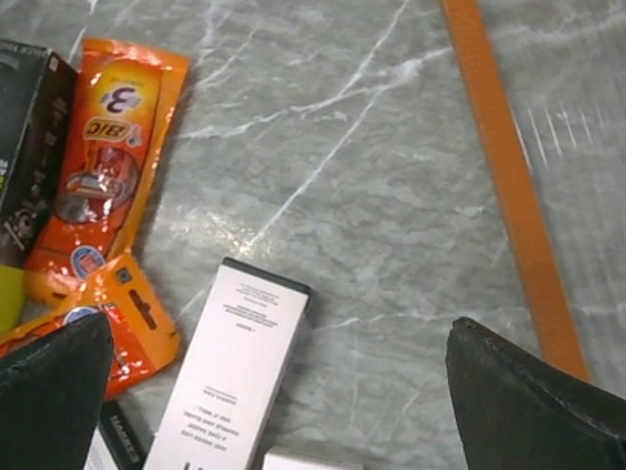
How far away from the viewer does the spot at pixel column 232, row 340 sit?
(A) 198mm
(B) 350mm
Answer: B
Could you estimate how far the spot at pixel column 210, row 455 is from the camera?
(A) 738mm
(B) 339mm
(C) 3504mm
(D) 1608mm
Answer: B
how far apart the spot at pixel column 210, row 455 and the spot at pixel column 178, row 218
(A) 65mm
(B) 154mm
(C) 100mm
Answer: B
From this vantage point, how far off is the spot at pixel column 347, row 377?
(A) 156mm
(B) 242mm
(C) 374mm
Answer: C
How far apart, point to point, are the spot at pixel column 347, row 377 and the spot at pixel column 482, row 200?
(A) 38mm
(B) 140mm
(C) 19mm
(D) 73mm
Answer: B
